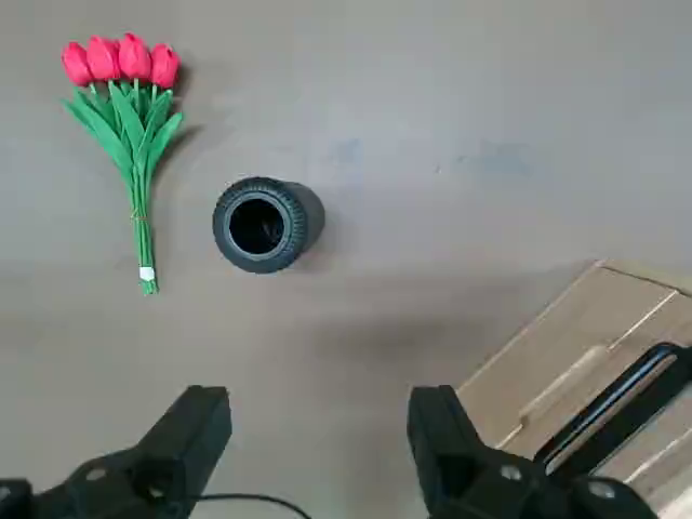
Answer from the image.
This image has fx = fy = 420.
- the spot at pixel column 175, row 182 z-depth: 588 mm
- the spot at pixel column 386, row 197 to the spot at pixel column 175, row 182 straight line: 298 mm
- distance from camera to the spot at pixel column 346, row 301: 607 mm
